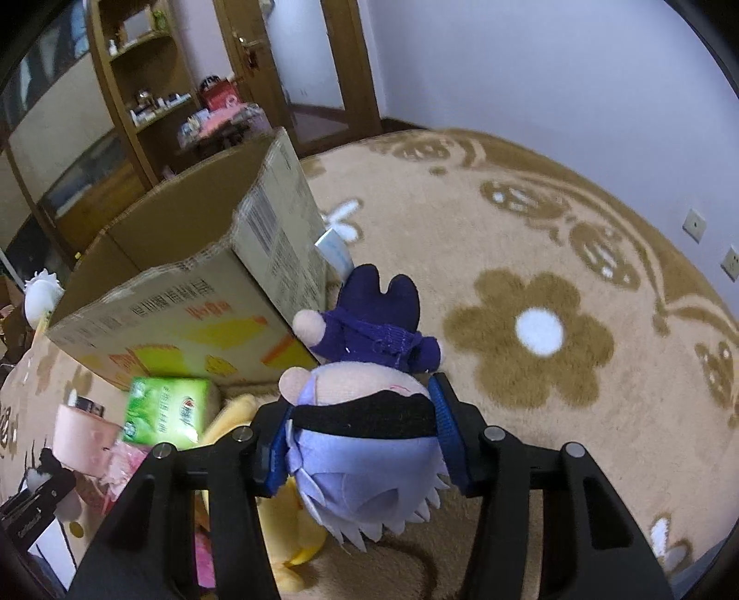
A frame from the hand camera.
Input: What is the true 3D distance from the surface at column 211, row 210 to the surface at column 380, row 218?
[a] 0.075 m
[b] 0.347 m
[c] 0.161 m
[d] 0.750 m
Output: c
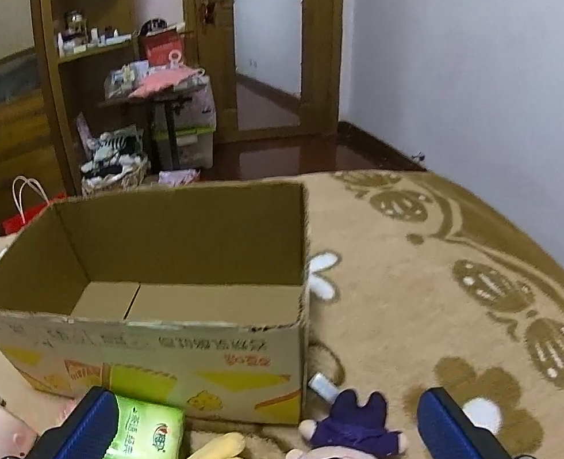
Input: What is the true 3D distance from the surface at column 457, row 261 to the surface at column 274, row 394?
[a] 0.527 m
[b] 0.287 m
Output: b
